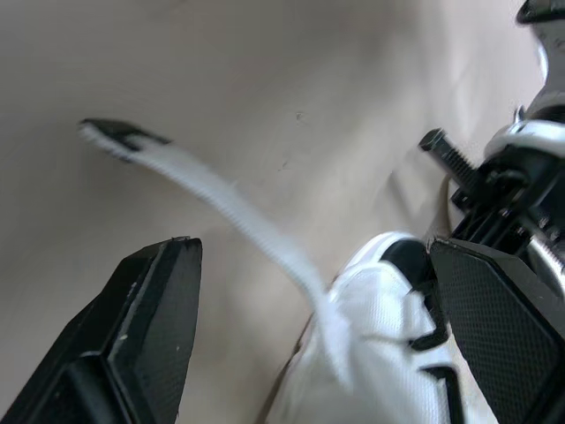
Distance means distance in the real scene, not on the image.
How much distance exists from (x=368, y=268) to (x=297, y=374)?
67 mm

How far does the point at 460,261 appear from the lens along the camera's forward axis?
0.290 feet

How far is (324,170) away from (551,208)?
10.6 cm

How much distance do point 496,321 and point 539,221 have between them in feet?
0.362

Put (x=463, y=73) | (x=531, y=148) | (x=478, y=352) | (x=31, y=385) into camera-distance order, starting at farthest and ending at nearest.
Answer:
(x=463, y=73), (x=531, y=148), (x=478, y=352), (x=31, y=385)

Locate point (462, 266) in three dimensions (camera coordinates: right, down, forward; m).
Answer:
(0.045, 0.013, 0.087)

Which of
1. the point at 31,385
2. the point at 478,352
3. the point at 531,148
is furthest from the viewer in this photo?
the point at 531,148

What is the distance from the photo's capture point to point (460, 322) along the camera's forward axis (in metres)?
0.086

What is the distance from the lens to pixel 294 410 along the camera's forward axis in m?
0.149

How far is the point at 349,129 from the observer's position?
203mm

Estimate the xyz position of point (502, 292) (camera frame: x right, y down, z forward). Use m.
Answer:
(0.045, 0.016, 0.070)

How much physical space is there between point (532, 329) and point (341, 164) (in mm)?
146

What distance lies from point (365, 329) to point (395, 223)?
10.2cm

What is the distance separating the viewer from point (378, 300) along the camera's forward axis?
0.167 m

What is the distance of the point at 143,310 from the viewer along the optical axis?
63mm

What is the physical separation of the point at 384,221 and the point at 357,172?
0.138 feet

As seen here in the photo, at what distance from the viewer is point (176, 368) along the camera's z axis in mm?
72

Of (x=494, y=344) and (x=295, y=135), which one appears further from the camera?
(x=295, y=135)

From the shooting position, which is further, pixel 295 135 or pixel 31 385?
pixel 295 135

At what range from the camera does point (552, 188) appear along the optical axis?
150 mm

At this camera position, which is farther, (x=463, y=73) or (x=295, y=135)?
(x=463, y=73)

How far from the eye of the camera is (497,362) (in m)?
0.071

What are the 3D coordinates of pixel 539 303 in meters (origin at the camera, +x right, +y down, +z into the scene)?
(0.048, 0.016, 0.064)
